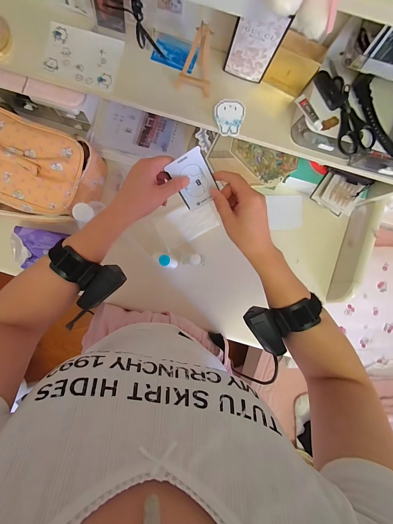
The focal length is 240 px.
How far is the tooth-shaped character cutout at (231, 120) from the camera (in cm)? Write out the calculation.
Edges: (229, 99), (229, 136)
Physical span ~ 7.1 cm
Span in the image = 136 - 99 = 37 px
Distance from the camera = focal length * physical span / span in the image = 240 * 7.1 / 37 = 46.1 cm
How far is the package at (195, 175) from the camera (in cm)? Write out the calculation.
Edges: (180, 156), (208, 201)
Physical span ~ 7.6 cm
Span in the image = sqrt((208 - 180)**2 + (201 - 156)**2) = 53 px
Distance from the camera = focal length * physical span / span in the image = 240 * 7.6 / 53 = 34.4 cm
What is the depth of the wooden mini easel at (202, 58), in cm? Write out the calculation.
Edges: (203, 22), (182, 85)
Physical span ~ 11.7 cm
Span in the image = sqrt((203 - 182)**2 + (85 - 22)**2) = 66 px
Distance from the camera = focal length * physical span / span in the image = 240 * 11.7 / 66 = 42.5 cm
